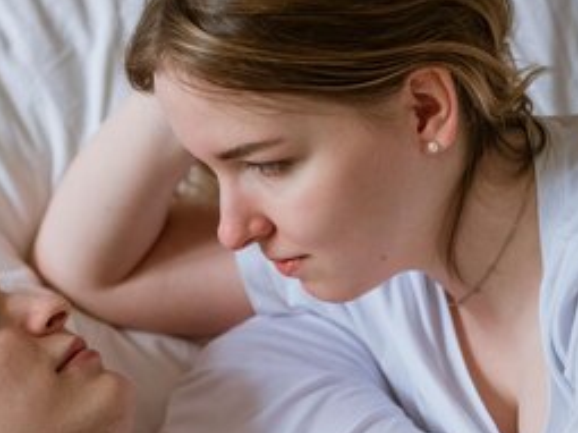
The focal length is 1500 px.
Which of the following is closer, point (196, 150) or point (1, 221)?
point (196, 150)

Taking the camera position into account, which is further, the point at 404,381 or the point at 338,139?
the point at 404,381

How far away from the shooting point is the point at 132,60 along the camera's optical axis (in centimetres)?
118

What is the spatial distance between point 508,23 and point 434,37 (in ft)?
0.34

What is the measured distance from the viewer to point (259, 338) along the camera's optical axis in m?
1.40

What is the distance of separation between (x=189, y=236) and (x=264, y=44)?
434 mm

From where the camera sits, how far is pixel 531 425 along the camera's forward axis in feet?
4.01

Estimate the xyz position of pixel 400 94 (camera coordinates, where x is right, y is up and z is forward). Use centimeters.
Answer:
(8, 9, 110)

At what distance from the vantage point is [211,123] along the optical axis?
3.58ft

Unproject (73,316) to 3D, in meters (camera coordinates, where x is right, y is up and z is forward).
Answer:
(-0.21, -0.09, 1.42)

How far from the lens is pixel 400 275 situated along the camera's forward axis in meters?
1.32

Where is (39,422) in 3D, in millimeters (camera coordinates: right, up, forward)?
(-201, -166, 1188)

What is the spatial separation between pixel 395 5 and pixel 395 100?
2.7 inches

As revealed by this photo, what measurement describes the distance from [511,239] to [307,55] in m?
0.27

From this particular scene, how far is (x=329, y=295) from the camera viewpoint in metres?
1.19

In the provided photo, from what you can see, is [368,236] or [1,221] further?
[1,221]

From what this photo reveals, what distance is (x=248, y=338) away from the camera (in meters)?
1.41

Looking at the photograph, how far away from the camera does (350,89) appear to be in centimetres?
108

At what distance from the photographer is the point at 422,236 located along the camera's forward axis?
1189 millimetres

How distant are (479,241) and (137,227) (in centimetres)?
35

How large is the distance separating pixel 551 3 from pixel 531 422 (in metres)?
0.60
